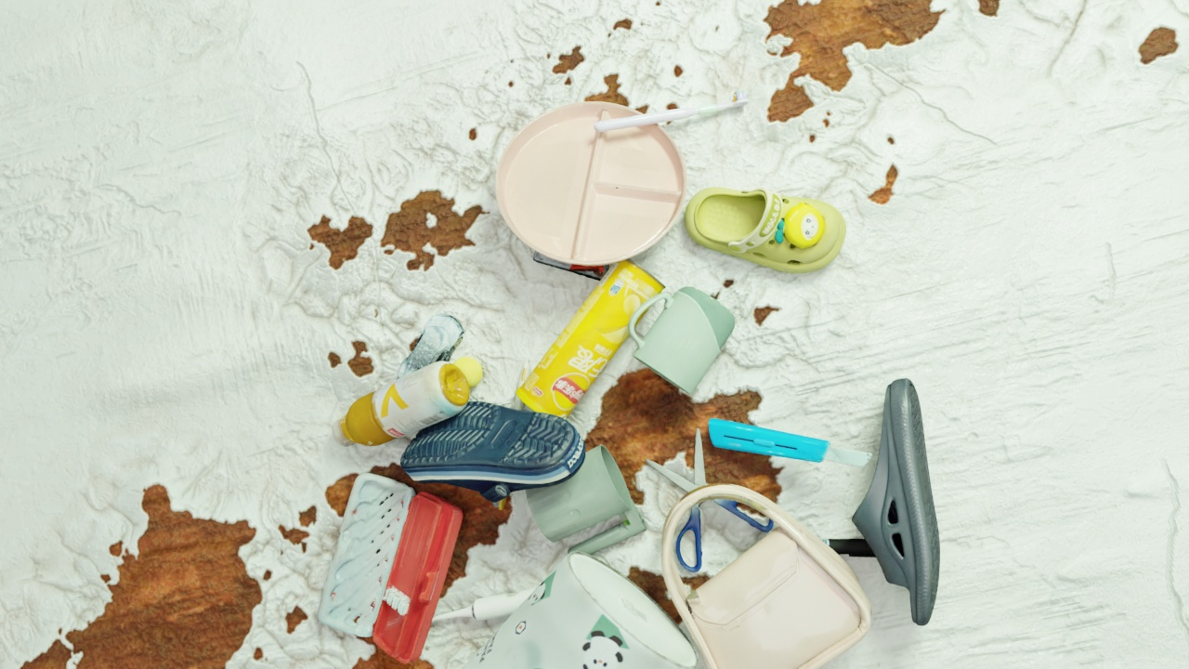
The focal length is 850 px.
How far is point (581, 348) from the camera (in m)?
0.989
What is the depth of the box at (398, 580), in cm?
105.8
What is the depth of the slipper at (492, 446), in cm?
100.8
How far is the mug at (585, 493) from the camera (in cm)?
101.7
